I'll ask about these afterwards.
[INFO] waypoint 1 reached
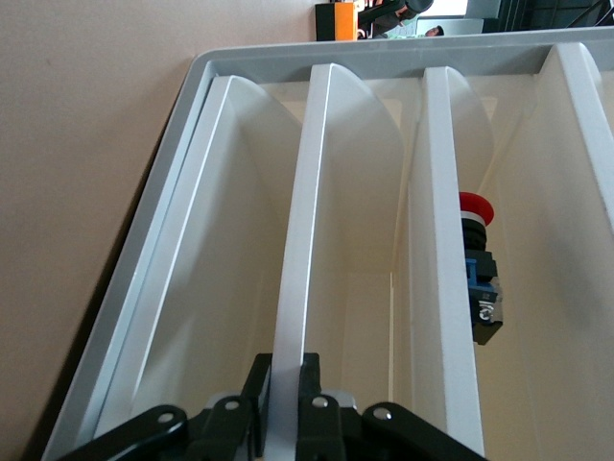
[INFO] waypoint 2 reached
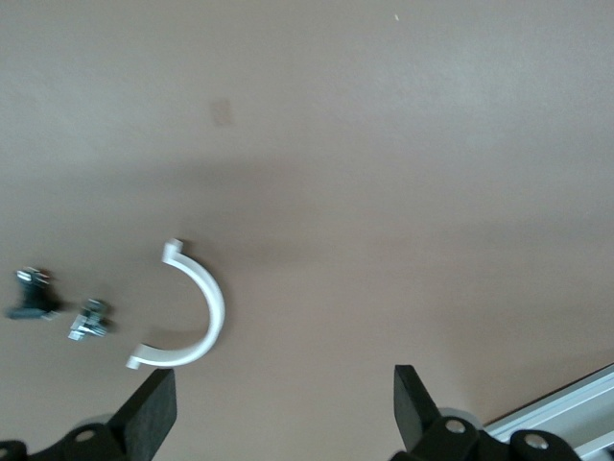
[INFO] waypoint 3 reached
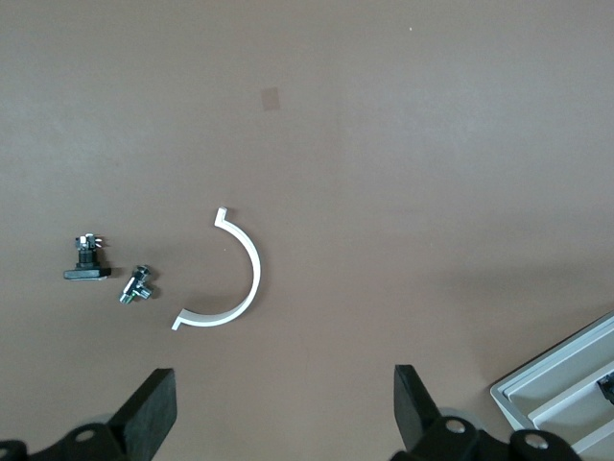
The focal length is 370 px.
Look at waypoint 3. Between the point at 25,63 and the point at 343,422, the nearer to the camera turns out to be the point at 25,63.
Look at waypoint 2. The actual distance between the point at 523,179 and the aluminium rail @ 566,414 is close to 331 millimeters.
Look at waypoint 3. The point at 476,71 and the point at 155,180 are 479 millimeters apart.
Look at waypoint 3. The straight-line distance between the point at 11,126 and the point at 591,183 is 837 millimeters.
